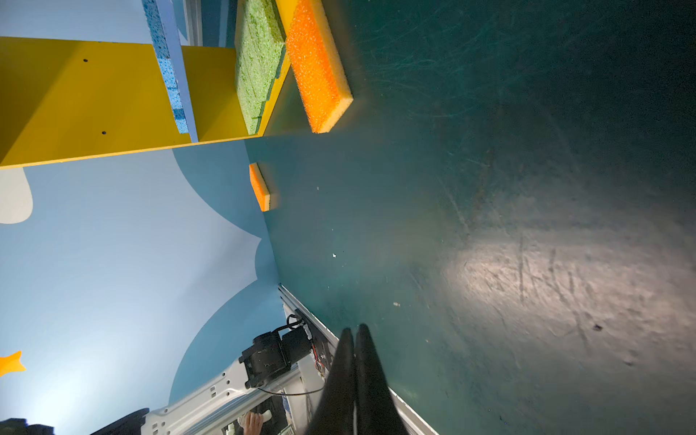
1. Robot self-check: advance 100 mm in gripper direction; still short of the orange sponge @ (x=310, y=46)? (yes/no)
yes
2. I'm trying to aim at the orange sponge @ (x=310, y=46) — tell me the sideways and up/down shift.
Jog 38 mm to the left and 106 mm up.
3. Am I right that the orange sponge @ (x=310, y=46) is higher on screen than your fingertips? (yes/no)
Yes.
